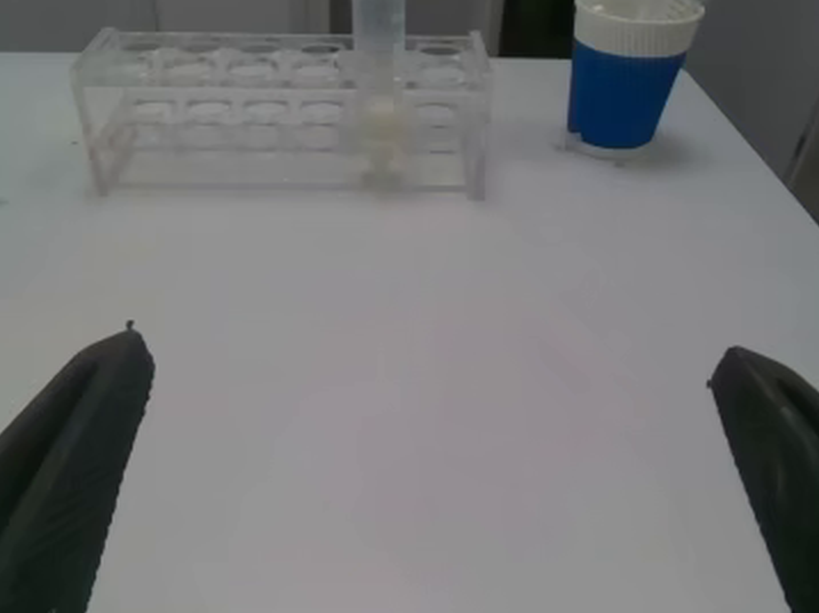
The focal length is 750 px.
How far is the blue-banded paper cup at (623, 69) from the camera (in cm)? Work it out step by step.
Physical size ≈ 6.6 cm
Edges: (575, 50), (672, 90)
Size in the image = √((672 - 575)² + (90 - 50)²) = 105 px
Distance from the camera = focal length × physical size / size in the image = 750 × 6.6 / 105 = 47.1 cm
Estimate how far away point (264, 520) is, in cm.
27.4
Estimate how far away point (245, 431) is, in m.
0.308
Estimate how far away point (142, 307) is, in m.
0.370
